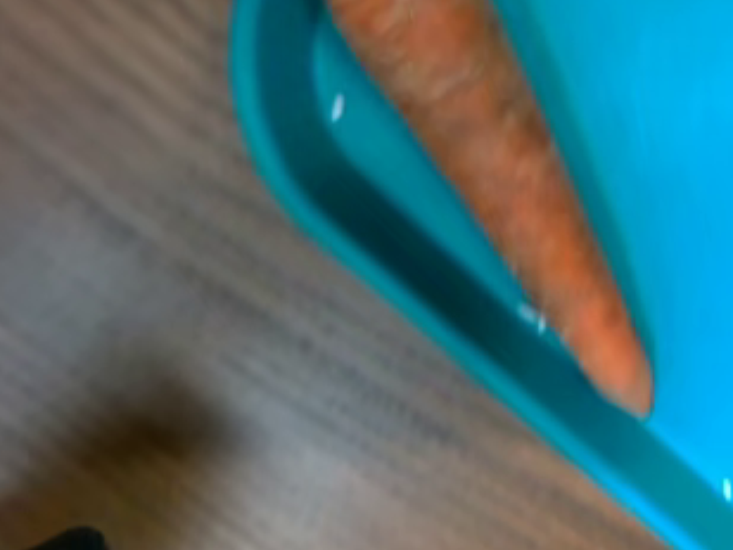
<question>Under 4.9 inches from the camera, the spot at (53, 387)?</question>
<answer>no</answer>
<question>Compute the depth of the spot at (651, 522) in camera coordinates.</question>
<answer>18.6 centimeters, roughly.</answer>
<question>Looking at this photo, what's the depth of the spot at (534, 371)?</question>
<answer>Somewhere near 18.4 centimeters.</answer>
